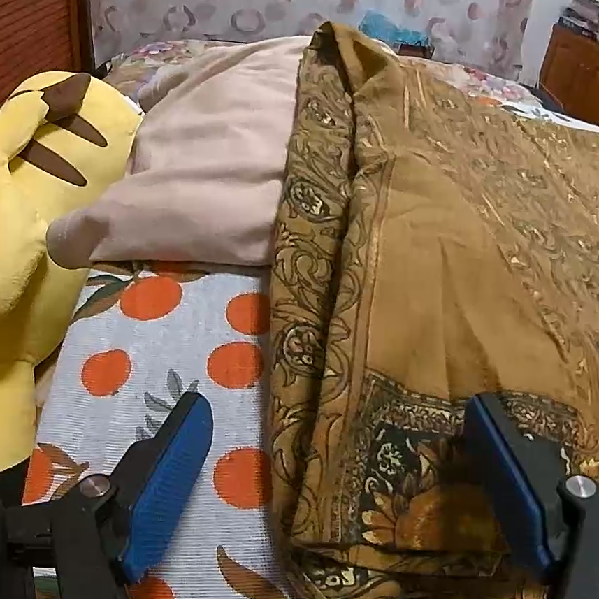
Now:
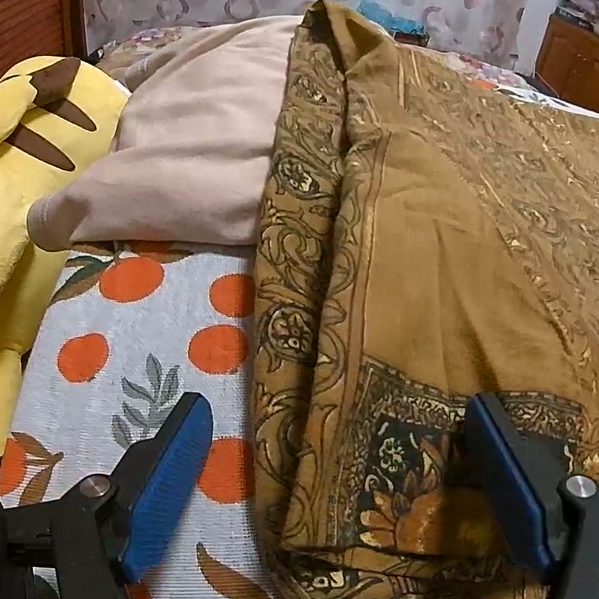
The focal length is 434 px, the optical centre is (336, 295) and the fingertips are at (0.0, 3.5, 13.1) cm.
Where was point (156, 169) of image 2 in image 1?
[173, 192]
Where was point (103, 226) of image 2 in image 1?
[122, 247]
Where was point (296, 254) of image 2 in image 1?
[308, 275]
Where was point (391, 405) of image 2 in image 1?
[389, 413]
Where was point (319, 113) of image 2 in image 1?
[329, 136]
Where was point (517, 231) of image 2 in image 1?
[517, 248]
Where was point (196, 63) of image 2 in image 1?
[209, 85]
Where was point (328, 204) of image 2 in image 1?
[338, 226]
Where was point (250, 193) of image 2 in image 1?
[264, 217]
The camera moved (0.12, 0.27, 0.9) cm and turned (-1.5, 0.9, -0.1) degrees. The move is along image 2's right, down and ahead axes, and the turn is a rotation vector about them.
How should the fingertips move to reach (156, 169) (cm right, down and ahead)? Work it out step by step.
Match in image 1: (173, 192)
Lens distortion: too large to triangulate
Estimated depth ≈ 15.4 cm
Right of the camera ≈ -7.1 cm
Down from the camera ≈ -4.9 cm
Offset = (right, down, depth) − fingertips = (-7.1, -4.9, 15.4) − (0.0, 3.5, 13.1) = (-7.1, -8.4, 2.3) cm
Between the fingers? no
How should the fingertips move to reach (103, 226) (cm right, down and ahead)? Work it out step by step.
Match in image 1: (122, 247)
Lens distortion: too large to triangulate
Estimated depth ≈ 14.9 cm
Right of the camera ≈ -9.1 cm
Down from the camera ≈ -2.7 cm
Offset = (right, down, depth) − fingertips = (-9.1, -2.7, 14.9) − (0.0, 3.5, 13.1) = (-9.1, -6.2, 1.8) cm
Between the fingers? no
